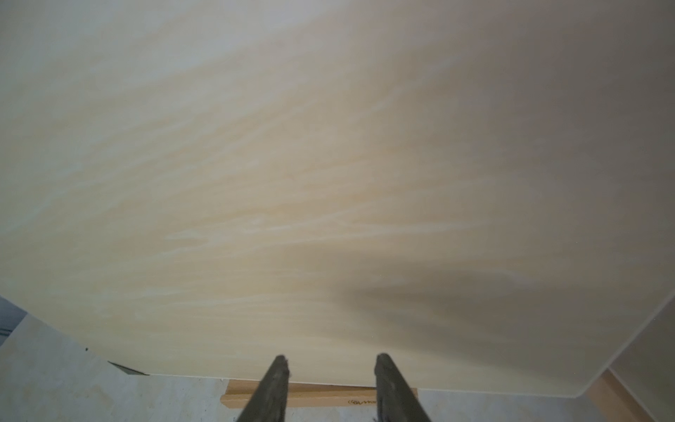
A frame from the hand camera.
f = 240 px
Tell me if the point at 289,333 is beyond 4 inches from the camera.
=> yes
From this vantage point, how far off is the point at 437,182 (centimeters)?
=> 8 centimeters or so.
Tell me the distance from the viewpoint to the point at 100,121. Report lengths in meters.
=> Roughly 0.08 meters from the viewpoint.
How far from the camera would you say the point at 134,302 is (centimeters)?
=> Roughly 16 centimeters from the viewpoint.
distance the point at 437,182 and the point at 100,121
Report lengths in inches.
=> approx 5 inches
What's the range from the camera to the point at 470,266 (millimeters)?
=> The depth is 100 millimeters.
